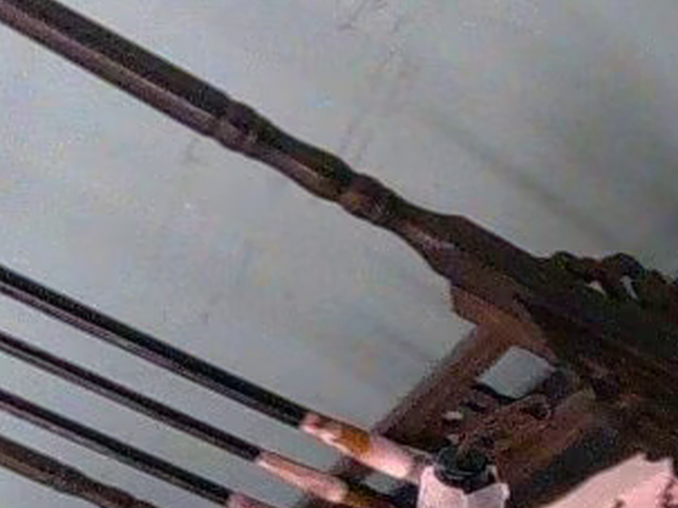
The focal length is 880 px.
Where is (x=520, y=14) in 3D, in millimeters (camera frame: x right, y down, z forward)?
(67, -88, 326)

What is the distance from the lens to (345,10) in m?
0.34

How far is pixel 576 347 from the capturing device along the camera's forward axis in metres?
0.26

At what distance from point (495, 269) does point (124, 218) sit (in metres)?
0.26

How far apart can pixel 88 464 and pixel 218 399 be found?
20.0 centimetres

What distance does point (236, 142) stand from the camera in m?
0.25

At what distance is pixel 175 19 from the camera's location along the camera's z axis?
36.7 centimetres

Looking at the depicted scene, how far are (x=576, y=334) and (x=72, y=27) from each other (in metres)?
0.16

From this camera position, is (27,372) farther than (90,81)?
Yes

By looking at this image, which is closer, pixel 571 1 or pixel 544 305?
pixel 544 305

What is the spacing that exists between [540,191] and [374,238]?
0.290 feet

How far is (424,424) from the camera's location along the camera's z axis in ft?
1.05

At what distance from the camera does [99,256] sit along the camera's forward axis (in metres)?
0.50

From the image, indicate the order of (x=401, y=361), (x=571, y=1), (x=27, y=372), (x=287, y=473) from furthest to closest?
(x=27, y=372) → (x=401, y=361) → (x=287, y=473) → (x=571, y=1)

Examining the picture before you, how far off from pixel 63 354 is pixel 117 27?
0.27 meters

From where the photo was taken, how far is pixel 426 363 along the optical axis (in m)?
0.50

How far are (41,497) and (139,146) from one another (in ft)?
1.55

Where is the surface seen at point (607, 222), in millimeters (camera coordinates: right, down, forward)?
(120, -14, 386)

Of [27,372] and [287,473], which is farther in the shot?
[27,372]

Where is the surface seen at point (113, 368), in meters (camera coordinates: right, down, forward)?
(-0.145, 0.075, 0.581)

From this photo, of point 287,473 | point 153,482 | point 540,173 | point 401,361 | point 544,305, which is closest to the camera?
point 544,305

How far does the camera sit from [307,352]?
0.52 metres

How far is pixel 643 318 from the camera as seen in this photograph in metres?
0.28
